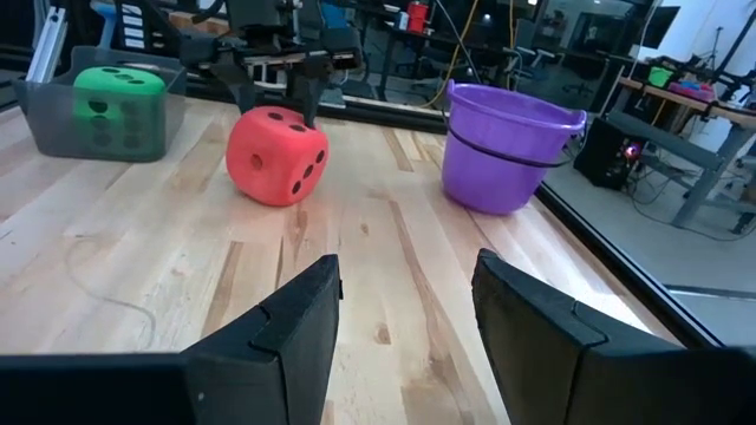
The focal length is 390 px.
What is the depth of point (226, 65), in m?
0.394
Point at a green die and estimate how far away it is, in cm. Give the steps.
Pixel: (119, 112)
Edge pixels: (119, 67), (119, 158)
Apparent size = 158 - 67 = 91 px
Physical size ≈ 10.2 cm
Distance = focal length · physical size / apparent size = 390 · 10.2 / 91 = 43.7 cm
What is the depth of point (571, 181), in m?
3.192
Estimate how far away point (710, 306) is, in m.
1.935
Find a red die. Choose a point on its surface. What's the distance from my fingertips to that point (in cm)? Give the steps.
Where the fingertips would meet: at (411, 274), depth ≈ 10.9 cm
Red die: at (277, 152), depth ≈ 37.1 cm
Ahead = object depth - fingertip depth = 37.1 - 10.9 = 26.2 cm
Right of the fingertips ≈ -10.4 cm
Down from the fingertips ≈ -7.3 cm
Total distance = √(ahead² + right² + down²) = √(26.2² + (-10.4)² + (-7.3)²) = 29.1 cm
